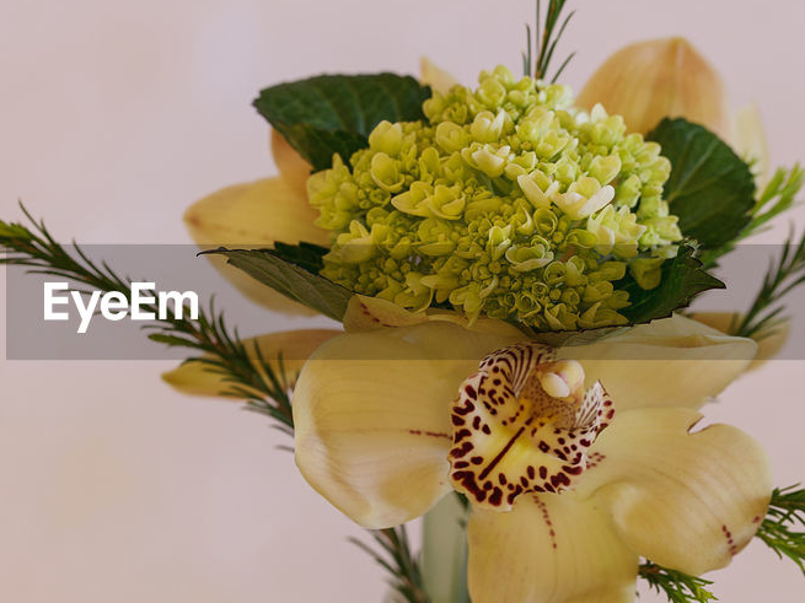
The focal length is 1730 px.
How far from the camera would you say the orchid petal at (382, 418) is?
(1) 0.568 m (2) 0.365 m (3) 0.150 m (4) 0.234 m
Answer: 2
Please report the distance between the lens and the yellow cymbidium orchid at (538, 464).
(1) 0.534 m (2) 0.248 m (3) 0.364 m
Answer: 3
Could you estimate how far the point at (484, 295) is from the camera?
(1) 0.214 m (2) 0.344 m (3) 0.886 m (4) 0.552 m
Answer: 2
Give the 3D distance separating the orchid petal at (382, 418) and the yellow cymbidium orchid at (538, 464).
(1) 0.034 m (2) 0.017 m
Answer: 1
